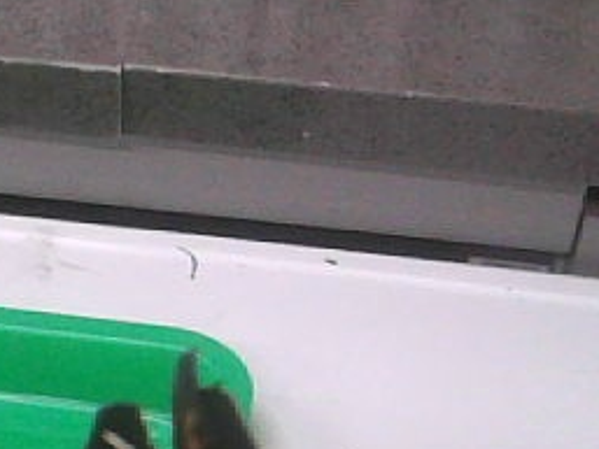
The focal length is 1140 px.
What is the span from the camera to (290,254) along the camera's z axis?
0.587m

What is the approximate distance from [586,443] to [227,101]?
216 mm

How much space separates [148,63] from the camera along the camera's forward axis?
54.6cm

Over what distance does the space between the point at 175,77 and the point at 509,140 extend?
0.516 ft

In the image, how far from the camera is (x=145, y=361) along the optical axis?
18.51 inches

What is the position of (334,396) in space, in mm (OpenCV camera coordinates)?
(14, 73, 500)

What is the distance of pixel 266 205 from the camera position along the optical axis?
1.937 feet

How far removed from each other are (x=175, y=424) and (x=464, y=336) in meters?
0.447

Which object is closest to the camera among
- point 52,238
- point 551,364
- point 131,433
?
point 131,433

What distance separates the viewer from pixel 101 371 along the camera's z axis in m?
0.472

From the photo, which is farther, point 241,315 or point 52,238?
point 52,238

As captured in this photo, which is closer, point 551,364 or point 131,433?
point 131,433

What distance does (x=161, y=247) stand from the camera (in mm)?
581

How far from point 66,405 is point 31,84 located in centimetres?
16.3

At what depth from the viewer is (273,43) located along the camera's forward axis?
57.6cm

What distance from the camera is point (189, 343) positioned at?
1.544 ft

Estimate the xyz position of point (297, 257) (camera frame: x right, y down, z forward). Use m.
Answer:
(-0.001, 0.016, 0.585)

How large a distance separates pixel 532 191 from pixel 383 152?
77 millimetres

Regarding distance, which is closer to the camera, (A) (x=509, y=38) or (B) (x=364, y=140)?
(B) (x=364, y=140)

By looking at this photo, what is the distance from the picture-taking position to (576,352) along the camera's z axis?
1.779ft

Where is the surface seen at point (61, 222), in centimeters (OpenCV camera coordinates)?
(-12.4, -0.1, 59.3)

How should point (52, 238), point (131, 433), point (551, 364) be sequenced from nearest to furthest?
point (131, 433) < point (551, 364) < point (52, 238)

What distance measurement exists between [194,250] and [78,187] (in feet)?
0.231
